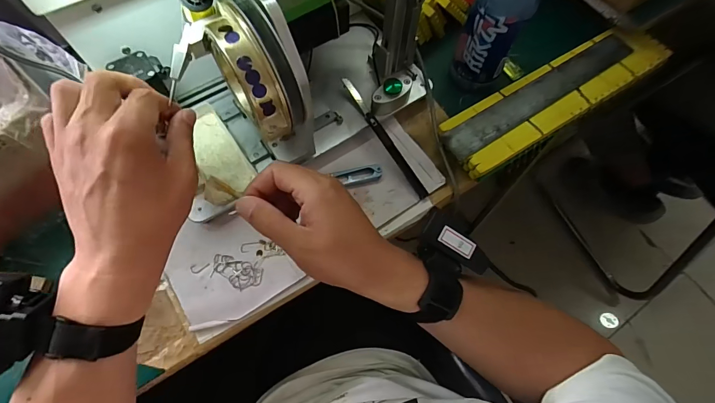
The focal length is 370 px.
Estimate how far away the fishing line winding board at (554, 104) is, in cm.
48.4
